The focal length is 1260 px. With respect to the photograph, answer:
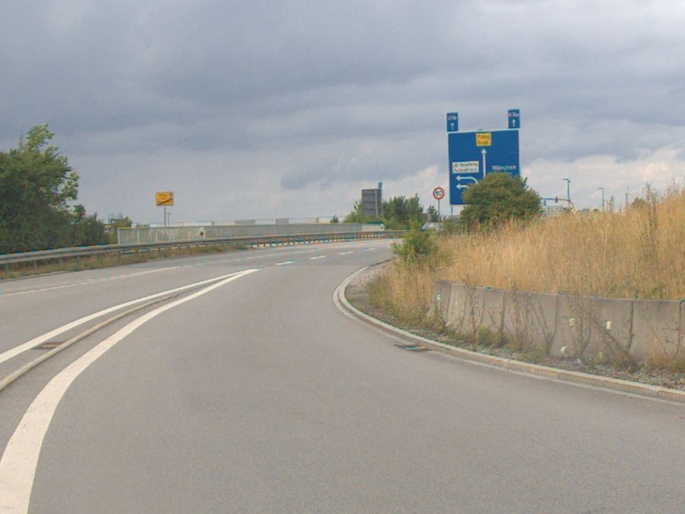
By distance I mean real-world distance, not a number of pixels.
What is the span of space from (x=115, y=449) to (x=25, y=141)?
1980 inches

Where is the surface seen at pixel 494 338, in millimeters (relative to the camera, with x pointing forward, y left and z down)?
(17982, -2183, 1122)

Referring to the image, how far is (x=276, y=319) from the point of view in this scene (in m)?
25.1

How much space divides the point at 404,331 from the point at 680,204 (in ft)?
21.1

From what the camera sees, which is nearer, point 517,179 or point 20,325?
point 20,325

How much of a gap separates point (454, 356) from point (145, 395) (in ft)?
18.1

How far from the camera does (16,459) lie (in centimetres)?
913

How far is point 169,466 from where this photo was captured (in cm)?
854

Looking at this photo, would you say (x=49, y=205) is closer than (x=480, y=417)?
No

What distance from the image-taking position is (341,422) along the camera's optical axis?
10501 mm

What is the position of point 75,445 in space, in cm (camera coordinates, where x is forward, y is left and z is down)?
(962, 199, 134)

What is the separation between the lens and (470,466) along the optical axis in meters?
8.25

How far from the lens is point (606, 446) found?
29.1 feet

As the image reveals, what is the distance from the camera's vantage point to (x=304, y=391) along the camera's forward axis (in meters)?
13.0

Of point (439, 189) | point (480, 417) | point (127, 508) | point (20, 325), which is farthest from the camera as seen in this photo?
point (439, 189)

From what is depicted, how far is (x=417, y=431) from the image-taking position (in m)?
9.81

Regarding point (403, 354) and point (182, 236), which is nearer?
point (403, 354)

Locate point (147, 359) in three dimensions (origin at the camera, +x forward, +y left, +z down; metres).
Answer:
(17.50, 2.66, 1.34)

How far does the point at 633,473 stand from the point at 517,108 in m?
54.1

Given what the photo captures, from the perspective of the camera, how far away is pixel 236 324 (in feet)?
79.3

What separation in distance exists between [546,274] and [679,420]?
9.64 metres

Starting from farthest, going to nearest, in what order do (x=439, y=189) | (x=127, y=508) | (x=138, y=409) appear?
(x=439, y=189) → (x=138, y=409) → (x=127, y=508)

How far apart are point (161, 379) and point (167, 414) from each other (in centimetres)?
333
